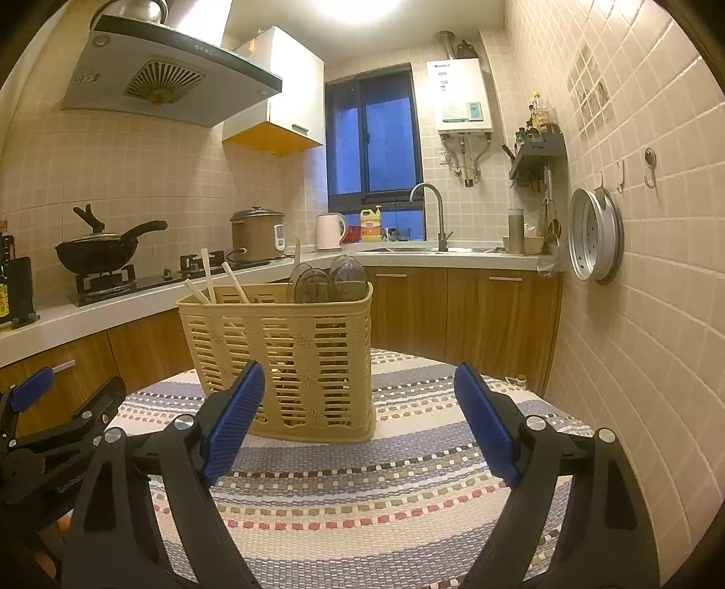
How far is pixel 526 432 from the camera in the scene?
0.203ft

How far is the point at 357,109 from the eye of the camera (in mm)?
1768

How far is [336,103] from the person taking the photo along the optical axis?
1833 millimetres

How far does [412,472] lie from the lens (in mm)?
206

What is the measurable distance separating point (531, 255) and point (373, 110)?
1.52 metres

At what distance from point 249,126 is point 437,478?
60.20 inches

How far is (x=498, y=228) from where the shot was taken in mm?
1523

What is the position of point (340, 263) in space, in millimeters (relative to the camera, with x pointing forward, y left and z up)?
(238, 19, 27)

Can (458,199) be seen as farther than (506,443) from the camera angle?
Yes

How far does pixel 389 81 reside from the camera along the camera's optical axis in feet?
5.30

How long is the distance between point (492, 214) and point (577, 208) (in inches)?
35.81

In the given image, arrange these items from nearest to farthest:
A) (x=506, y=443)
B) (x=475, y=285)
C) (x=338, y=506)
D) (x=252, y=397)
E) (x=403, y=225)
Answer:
(x=506, y=443), (x=252, y=397), (x=338, y=506), (x=475, y=285), (x=403, y=225)

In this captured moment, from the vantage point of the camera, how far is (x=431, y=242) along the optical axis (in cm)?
170.2

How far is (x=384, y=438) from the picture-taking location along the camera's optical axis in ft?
0.83

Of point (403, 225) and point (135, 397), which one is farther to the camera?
point (403, 225)

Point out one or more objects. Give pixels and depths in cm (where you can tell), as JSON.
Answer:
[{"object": "ceiling light", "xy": [357, 6]}, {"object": "window", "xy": [373, 135]}, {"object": "basket", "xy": [290, 357], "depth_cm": 22.6}]

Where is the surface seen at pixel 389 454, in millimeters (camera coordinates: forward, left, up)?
(231, -26, -150)

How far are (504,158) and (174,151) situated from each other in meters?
1.82
